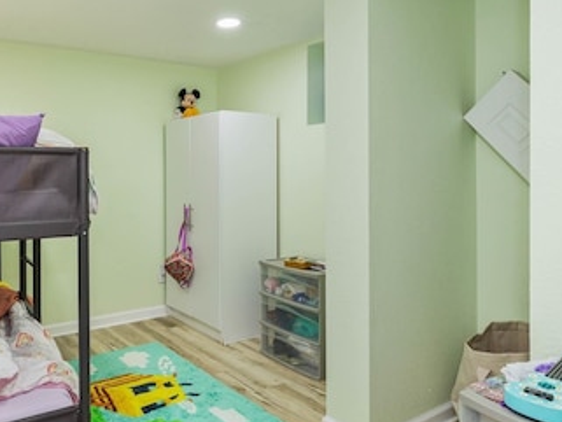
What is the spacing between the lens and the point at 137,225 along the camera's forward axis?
3.94m

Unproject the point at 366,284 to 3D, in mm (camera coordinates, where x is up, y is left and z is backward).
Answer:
(-316, -358, -2255)

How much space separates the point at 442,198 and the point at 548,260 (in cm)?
86

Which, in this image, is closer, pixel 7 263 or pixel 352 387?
pixel 352 387

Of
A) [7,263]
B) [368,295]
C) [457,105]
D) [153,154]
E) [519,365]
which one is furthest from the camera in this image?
[153,154]

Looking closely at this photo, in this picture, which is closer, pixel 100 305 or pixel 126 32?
pixel 126 32

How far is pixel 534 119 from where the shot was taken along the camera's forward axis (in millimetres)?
1765

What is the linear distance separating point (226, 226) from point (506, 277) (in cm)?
178

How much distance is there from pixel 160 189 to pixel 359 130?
2.36 m

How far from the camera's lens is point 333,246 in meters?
2.39

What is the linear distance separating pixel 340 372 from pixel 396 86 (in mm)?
1392

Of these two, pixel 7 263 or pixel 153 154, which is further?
pixel 153 154

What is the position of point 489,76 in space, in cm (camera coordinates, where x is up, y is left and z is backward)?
(76, -111, -275)

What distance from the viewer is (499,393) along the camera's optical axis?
5.34 feet

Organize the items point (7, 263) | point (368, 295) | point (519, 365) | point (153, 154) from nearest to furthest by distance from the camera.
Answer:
point (519, 365)
point (368, 295)
point (7, 263)
point (153, 154)

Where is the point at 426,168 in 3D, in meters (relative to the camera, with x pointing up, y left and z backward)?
(0.23, -0.70, -2.50)

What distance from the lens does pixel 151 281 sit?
4.09 metres

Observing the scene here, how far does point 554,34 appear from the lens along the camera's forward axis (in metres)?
1.69

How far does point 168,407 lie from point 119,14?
7.63 ft

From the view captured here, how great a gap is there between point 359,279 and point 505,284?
979mm

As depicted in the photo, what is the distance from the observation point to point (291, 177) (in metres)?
3.79

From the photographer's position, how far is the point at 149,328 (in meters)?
3.86

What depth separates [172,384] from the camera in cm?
286
